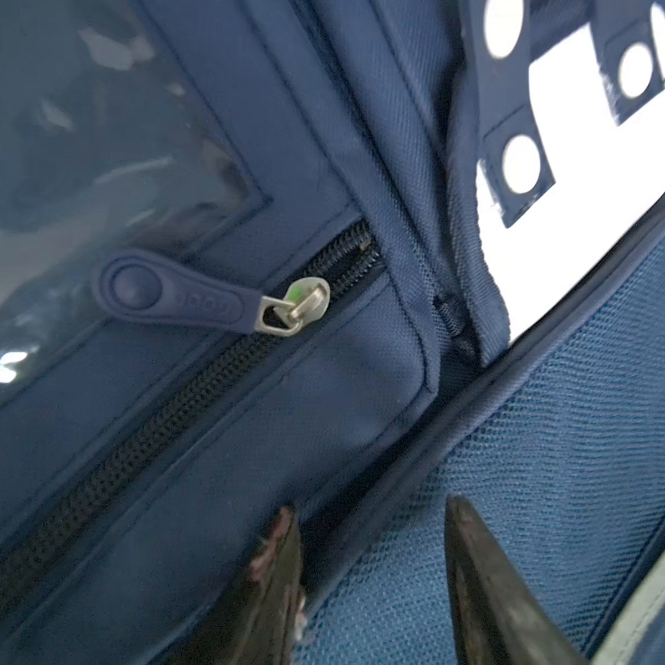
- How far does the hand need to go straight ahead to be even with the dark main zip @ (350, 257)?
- 1.5 inches
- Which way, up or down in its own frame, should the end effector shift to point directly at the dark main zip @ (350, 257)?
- Up
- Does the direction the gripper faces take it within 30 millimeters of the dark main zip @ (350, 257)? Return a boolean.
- False
